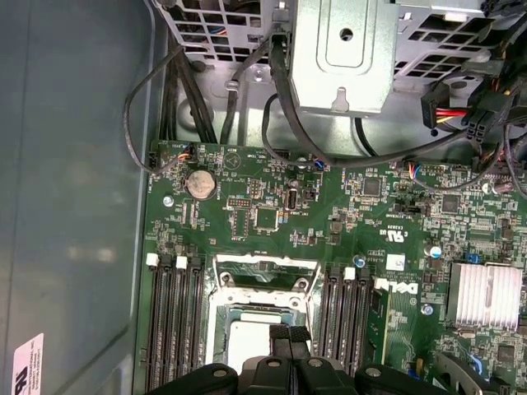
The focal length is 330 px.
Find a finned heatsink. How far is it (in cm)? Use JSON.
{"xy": [486, 292], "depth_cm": 22.7}
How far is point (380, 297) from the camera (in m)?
0.215
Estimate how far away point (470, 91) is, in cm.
24.7
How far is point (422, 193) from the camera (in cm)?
23.6
